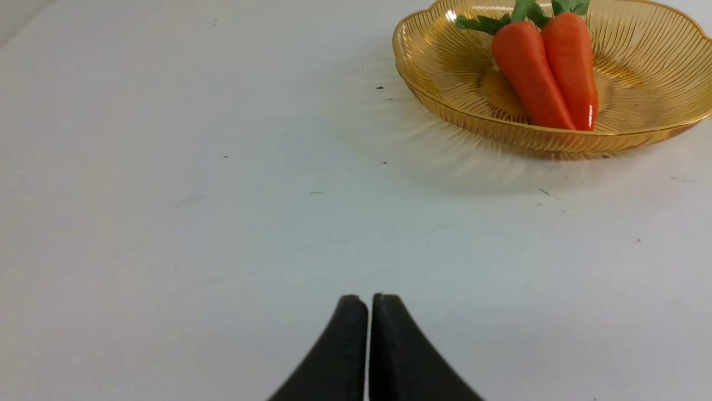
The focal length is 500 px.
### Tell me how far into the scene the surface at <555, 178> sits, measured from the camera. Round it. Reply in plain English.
The depth of the surface at <555, 178> is 35 centimeters.

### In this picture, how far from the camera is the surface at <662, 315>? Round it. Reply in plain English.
The distance from the camera to the surface at <662, 315> is 26 centimeters.

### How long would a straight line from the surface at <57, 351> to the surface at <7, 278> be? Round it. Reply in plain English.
As the crow flies, the surface at <57, 351> to the surface at <7, 278> is 7 centimeters.

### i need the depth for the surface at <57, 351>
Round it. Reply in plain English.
The range from the camera to the surface at <57, 351> is 25 centimeters.

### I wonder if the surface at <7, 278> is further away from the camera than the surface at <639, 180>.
no

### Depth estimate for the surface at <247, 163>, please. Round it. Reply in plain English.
The surface at <247, 163> appears at a camera distance of 36 centimeters.

